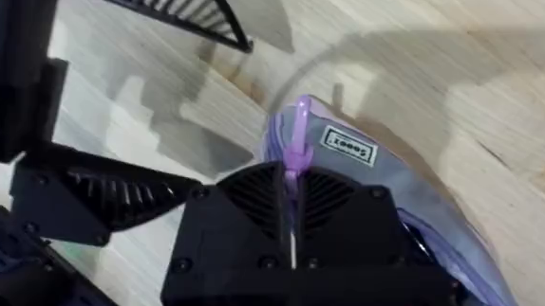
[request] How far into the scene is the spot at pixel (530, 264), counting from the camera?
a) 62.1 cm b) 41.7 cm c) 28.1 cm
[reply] c
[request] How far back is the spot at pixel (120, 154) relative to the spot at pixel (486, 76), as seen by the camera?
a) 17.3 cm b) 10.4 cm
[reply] b
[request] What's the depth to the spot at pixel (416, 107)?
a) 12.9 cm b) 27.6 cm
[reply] b
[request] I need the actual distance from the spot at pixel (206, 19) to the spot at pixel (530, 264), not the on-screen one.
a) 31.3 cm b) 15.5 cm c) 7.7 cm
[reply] a
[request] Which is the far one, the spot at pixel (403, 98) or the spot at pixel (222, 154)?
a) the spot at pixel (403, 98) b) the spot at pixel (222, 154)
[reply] b
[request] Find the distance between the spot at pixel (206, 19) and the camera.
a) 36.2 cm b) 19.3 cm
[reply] b
